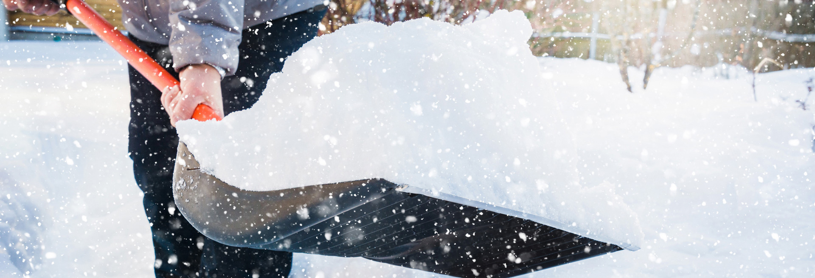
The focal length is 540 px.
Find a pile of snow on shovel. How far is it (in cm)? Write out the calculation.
Location: (416, 124)
Edges: (184, 121), (611, 186)
Size in the image = √((611 - 184)² + (186 - 121)²) = 432 px
Real size ≈ 48.0 cm
Distance from the camera = focal length × real size / size in the image = 540 × 48.0 / 432 = 60.0 cm
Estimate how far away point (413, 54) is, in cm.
60.5
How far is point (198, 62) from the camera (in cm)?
71.6
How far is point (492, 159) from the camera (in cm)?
56.6
